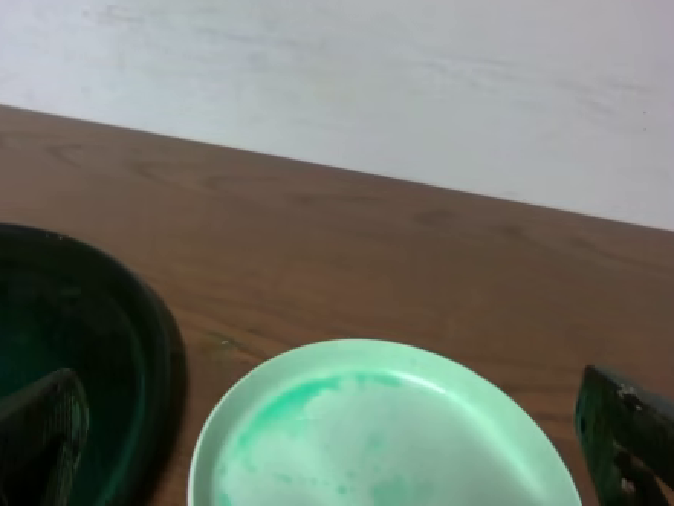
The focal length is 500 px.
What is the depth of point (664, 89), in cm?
50.6
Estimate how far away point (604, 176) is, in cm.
56.0
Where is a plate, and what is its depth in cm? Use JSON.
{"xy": [361, 422], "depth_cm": 29.1}
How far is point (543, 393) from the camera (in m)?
0.334
